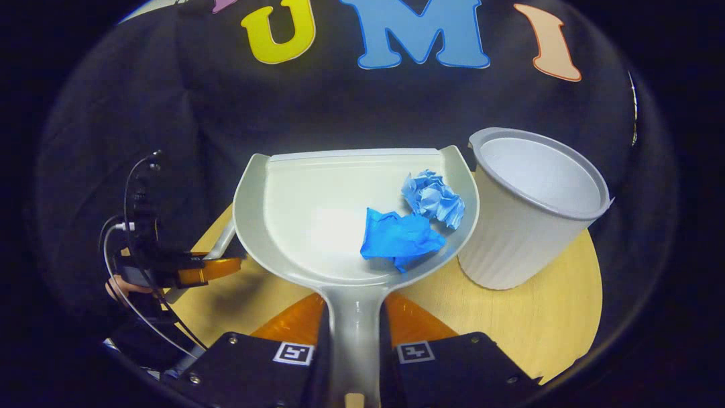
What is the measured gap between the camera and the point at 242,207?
0.148 metres

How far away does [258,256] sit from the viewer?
12.8 centimetres

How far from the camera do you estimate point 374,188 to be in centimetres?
17.9

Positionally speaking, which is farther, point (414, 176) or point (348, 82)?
point (348, 82)

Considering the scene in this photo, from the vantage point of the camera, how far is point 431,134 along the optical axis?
557 millimetres

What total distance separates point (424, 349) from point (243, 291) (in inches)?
16.12

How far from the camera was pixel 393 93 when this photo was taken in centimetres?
49.5

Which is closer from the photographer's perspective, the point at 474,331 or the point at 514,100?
the point at 474,331

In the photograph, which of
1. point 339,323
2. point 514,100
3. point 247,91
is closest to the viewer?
point 339,323

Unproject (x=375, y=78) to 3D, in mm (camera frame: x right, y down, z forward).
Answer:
(38, -370, 473)

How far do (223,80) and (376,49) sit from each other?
58.7 cm

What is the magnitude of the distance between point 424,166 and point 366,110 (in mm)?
452

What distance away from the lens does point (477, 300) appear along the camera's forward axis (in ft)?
0.969

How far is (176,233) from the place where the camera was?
728 millimetres

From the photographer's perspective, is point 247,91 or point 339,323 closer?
point 339,323

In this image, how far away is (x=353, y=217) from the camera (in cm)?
17.1

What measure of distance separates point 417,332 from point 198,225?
1153 millimetres

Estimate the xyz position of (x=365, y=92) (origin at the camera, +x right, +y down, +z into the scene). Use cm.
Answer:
(1.1, -34.2, 50.9)

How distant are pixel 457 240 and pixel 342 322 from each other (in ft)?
0.314

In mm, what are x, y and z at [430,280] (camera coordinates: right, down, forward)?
(123, 156, 348)

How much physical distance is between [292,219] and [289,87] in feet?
1.913

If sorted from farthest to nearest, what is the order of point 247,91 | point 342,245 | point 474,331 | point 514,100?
point 247,91 → point 514,100 → point 474,331 → point 342,245

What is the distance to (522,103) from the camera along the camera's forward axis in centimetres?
40.1
